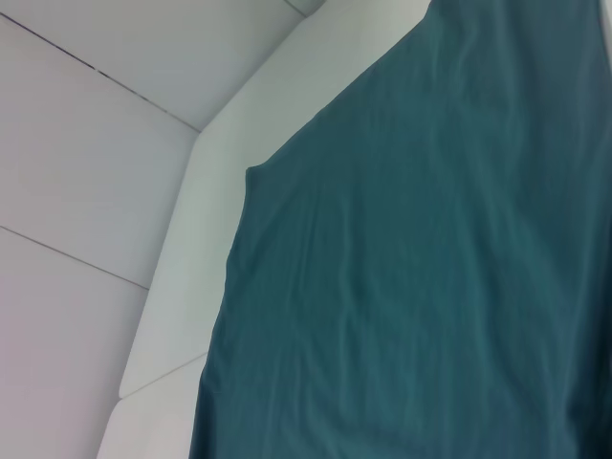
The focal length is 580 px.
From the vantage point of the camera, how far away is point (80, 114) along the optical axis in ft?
3.742

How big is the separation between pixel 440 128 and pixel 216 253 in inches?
17.51

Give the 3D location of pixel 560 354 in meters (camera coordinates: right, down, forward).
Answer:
(0.137, 0.067, 0.321)

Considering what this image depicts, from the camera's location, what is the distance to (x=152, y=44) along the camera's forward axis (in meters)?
1.106

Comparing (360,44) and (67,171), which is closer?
(360,44)

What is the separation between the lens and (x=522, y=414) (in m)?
0.325

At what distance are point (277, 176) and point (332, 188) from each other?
0.158 meters

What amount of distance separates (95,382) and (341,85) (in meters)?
0.638

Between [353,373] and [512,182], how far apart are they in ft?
0.628

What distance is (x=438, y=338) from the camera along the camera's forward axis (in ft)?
1.329

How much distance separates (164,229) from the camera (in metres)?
1.167

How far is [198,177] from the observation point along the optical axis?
3.788 ft

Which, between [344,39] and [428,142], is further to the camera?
[344,39]

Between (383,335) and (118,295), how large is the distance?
2.388ft

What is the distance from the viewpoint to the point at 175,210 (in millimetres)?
1180

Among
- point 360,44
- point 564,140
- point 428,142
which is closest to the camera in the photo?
point 564,140

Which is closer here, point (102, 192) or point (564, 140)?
point (564, 140)

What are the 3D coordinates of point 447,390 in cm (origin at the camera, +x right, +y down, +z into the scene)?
(8.8, 10.2, 37.7)

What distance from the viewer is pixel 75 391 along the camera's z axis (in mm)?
956

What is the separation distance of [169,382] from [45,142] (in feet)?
1.839

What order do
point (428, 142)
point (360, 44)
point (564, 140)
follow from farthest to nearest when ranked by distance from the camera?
point (360, 44) → point (428, 142) → point (564, 140)

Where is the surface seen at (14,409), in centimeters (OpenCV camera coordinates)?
(-45.4, 27.1, 89.5)

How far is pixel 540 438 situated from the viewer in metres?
0.310
